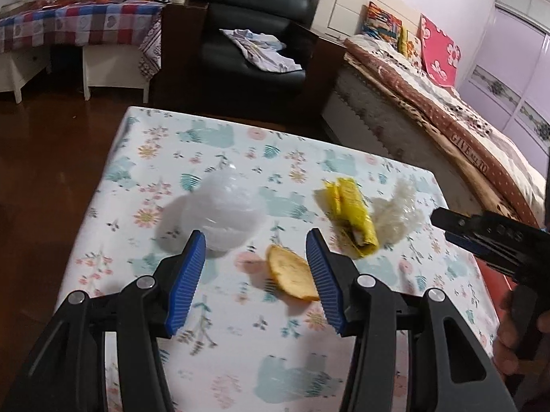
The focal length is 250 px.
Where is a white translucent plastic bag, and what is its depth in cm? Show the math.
Pixel: (229, 211)
Edges: (197, 188), (248, 239)
Apparent size = √((248 - 197)² + (239 - 188)²) = 72 px
Real size ≈ 5.4 cm
Depth = focal length × real size / apparent size = 250 × 5.4 / 72 = 18.8 cm
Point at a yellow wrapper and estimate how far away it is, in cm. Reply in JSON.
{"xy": [347, 206], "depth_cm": 25.2}
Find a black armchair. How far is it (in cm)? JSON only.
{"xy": [240, 0], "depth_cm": 126.3}
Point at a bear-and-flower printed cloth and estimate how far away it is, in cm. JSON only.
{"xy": [253, 354], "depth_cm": 13.7}
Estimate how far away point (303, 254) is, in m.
0.21
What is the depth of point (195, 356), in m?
0.13
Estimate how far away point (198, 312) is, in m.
0.15
